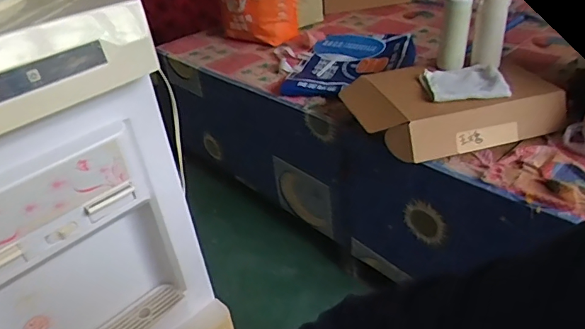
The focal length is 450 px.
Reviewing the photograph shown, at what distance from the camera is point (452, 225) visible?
0.914 meters

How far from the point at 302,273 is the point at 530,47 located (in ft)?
2.891

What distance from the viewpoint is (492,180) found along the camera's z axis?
0.837 metres

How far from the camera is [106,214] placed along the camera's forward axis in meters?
0.489

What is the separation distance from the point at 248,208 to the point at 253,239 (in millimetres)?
192

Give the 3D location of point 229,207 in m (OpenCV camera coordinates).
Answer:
(-0.224, 0.152, 1.604)

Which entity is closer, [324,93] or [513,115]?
[513,115]

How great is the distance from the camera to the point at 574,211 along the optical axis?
73.9cm

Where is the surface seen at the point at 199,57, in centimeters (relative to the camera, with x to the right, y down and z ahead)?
(-32.1, -36.8, 156.5)

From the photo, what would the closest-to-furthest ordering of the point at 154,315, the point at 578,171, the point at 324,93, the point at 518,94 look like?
the point at 154,315
the point at 578,171
the point at 518,94
the point at 324,93

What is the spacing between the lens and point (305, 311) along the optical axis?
1.201 meters

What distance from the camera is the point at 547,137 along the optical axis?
0.918m

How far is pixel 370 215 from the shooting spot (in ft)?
3.692

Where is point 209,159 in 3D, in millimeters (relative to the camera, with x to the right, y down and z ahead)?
(-308, -20, 1693)

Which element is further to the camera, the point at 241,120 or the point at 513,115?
the point at 241,120

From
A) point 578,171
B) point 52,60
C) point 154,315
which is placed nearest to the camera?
point 52,60

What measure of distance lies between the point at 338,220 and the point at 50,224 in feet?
2.912

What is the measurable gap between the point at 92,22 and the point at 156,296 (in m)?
0.395

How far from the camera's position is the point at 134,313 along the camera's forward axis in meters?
0.622

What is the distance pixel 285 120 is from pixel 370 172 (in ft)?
1.068

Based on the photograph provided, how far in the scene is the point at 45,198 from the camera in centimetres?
43.6

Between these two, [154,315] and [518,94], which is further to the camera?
[518,94]

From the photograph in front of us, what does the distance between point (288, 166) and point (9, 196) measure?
935 mm
